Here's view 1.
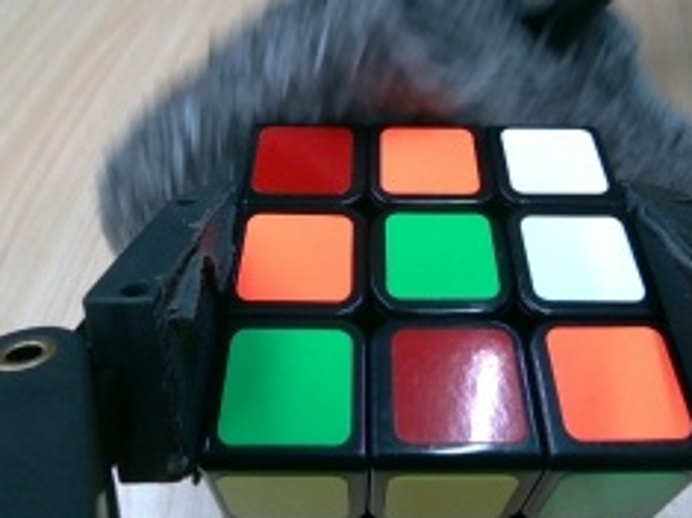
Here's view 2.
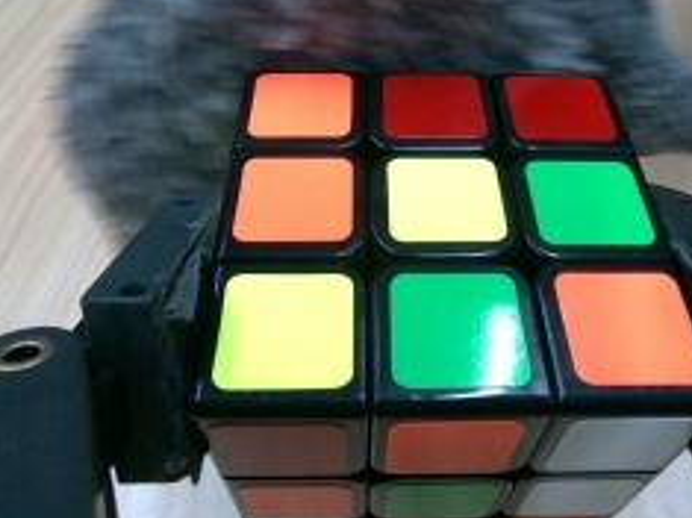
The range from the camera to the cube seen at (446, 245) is 3 inches.
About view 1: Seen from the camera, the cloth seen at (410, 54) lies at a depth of 5 inches.
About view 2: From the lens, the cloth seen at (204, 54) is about 5 inches away.
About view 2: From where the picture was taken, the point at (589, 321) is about 3 inches away.
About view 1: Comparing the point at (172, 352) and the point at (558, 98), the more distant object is the point at (558, 98).
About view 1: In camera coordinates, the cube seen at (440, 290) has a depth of 3 inches.
